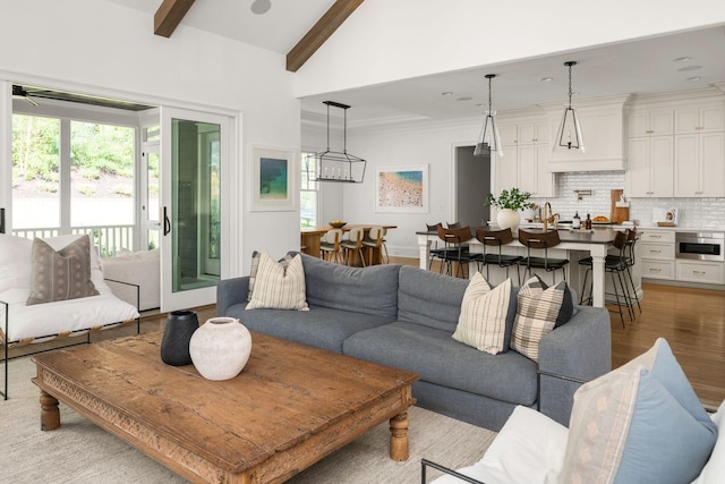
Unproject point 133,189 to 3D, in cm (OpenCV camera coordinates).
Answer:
(-377, -86, 879)

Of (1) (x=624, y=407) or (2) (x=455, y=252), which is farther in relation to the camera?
(2) (x=455, y=252)

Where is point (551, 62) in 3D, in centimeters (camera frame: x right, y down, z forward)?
(204, -194, 579)

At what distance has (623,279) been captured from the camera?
6152 millimetres

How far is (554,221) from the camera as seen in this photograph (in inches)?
295

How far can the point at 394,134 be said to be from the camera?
11.1 metres

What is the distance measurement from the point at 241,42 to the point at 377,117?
466 centimetres

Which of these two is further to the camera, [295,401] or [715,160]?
[715,160]

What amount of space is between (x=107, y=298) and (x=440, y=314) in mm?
2388

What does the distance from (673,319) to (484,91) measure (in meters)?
3.73

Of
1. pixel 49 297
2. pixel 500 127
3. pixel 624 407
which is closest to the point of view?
pixel 624 407

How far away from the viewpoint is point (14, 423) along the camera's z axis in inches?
111

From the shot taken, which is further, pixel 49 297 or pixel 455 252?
pixel 455 252

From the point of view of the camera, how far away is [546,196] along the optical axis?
8.68 m

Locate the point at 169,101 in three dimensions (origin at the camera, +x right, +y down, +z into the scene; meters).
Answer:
(-1.96, -1.42, 5.42)

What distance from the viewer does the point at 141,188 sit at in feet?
28.8

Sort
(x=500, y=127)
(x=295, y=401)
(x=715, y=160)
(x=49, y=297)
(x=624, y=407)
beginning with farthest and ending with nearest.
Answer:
(x=500, y=127) → (x=715, y=160) → (x=49, y=297) → (x=295, y=401) → (x=624, y=407)

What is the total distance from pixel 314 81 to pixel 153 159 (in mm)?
3352

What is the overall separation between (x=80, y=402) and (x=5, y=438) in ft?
2.12

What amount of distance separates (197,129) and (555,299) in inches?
174

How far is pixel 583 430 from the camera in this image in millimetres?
1171

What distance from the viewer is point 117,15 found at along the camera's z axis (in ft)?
16.2

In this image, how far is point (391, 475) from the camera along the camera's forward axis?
2320 millimetres
